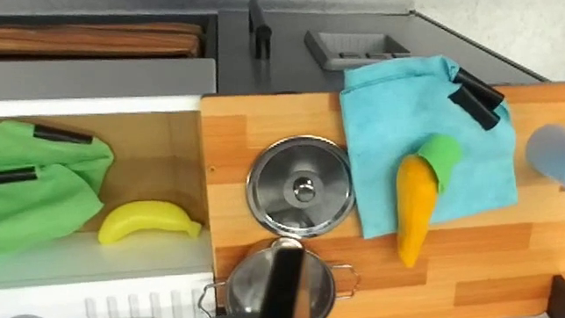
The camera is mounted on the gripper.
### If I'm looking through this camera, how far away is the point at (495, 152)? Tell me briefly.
That's 54.0 centimeters.

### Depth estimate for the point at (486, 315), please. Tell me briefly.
Approximately 62.8 centimeters.

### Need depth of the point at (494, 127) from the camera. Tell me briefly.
Approximately 52.8 centimeters.

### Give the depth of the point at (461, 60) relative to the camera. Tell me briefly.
The depth is 65.5 centimeters.

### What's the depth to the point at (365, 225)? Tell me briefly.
57.2 centimeters, roughly.

